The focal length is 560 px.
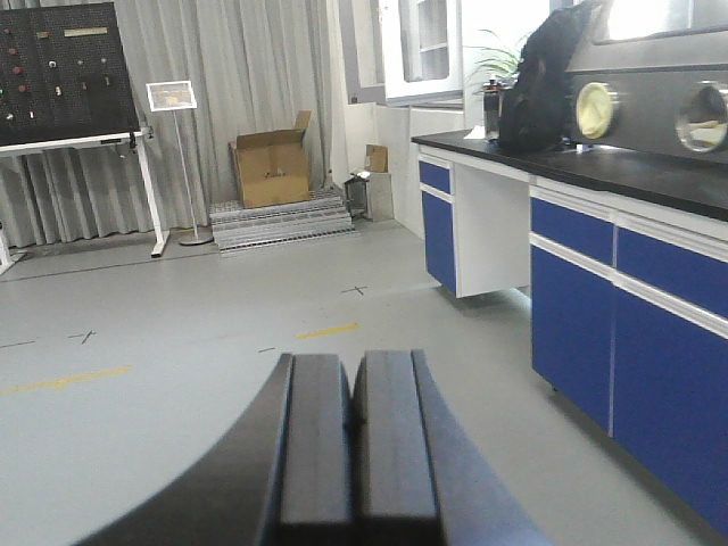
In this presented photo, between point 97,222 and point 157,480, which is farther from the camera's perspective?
point 97,222

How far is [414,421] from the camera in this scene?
3.63 inches

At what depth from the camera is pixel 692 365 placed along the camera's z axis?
114.9 centimetres

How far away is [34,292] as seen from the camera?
3357 mm

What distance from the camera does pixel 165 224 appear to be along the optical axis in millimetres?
4516

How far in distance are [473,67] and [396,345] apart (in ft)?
4.468

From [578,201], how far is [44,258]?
3.850 metres

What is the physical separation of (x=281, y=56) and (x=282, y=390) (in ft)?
15.228

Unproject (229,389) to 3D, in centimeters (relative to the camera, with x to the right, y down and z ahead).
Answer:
(-44.4, 51.4, 204.1)

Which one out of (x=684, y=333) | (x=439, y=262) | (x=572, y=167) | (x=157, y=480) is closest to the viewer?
(x=684, y=333)

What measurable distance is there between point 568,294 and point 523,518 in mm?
1598

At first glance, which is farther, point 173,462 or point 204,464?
point 173,462

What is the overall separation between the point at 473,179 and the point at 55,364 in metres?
1.920

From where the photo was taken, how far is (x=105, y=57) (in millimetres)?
3539

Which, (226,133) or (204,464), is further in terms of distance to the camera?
(226,133)

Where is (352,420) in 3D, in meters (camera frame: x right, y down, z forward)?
(0.000, 0.029, 0.095)

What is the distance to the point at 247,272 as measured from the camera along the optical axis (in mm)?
3362

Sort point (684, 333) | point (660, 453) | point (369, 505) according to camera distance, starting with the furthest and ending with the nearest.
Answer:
point (660, 453), point (684, 333), point (369, 505)

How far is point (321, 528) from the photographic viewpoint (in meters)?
0.072

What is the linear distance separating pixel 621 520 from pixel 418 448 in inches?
58.32

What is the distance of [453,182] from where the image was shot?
230.6cm

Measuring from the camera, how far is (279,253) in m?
3.715

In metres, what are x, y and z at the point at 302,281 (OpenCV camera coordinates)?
(-0.275, 0.186, 3.108)
